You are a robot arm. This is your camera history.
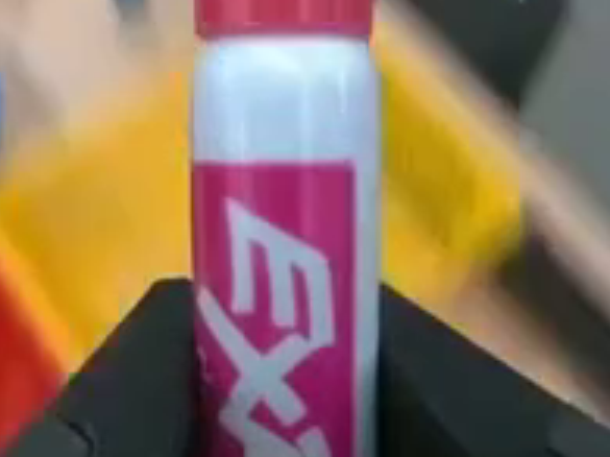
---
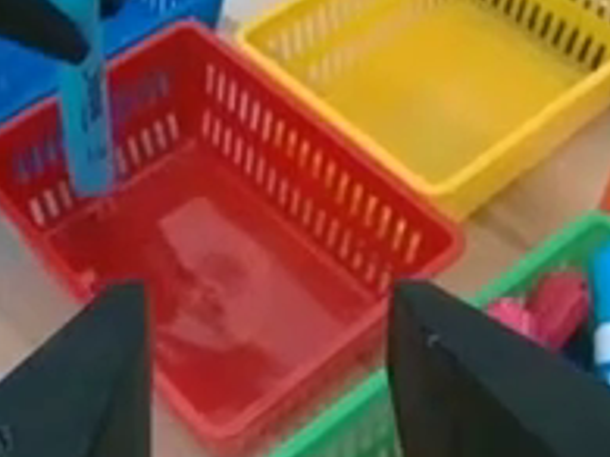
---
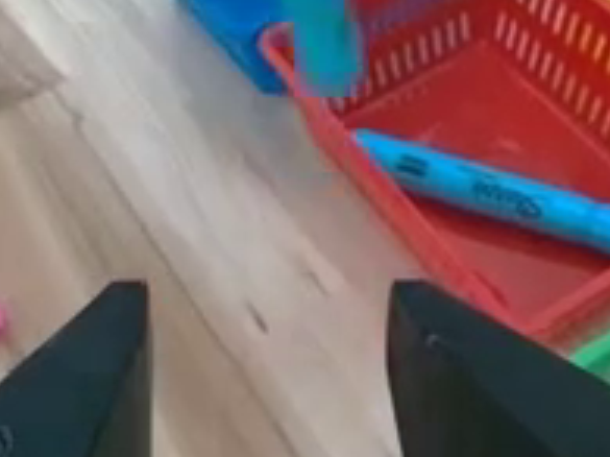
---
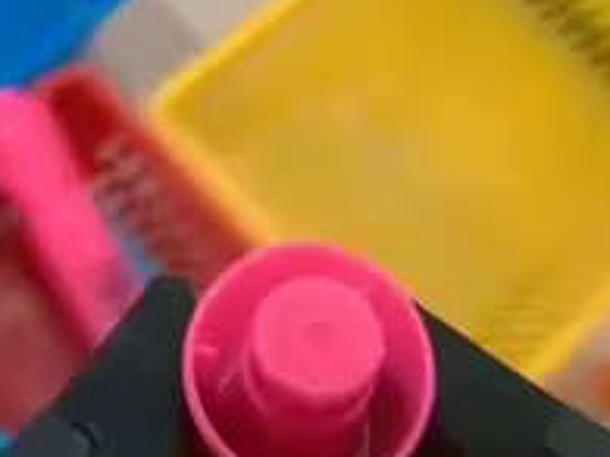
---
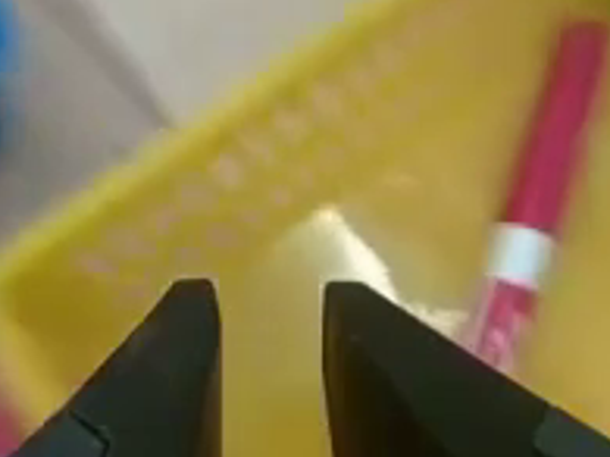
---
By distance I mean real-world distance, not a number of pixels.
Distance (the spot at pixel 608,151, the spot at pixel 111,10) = 11.2 centimetres.
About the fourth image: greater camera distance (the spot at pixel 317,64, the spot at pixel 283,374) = The spot at pixel 317,64.
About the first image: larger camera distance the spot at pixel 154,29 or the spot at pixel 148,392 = The spot at pixel 154,29.
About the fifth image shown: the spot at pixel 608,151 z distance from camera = 21.6 centimetres.
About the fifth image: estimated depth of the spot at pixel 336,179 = 21.2 centimetres.
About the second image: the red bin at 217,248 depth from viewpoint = 41.0 centimetres.
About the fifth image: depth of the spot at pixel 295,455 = 20.5 centimetres.
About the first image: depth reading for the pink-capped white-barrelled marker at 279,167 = 8.0 centimetres.
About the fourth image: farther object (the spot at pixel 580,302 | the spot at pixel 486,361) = The spot at pixel 580,302.
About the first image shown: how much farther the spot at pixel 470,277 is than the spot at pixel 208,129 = 30.8 centimetres.
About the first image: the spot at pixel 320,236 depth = 8.2 centimetres.
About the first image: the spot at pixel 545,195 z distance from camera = 39.3 centimetres.
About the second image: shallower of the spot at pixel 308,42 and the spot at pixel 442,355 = The spot at pixel 442,355.
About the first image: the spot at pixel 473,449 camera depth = 7.2 centimetres.
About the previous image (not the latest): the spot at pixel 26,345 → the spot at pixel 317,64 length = 12.1 centimetres.
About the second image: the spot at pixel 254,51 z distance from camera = 40.1 centimetres.
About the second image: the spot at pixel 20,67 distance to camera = 46.6 centimetres.
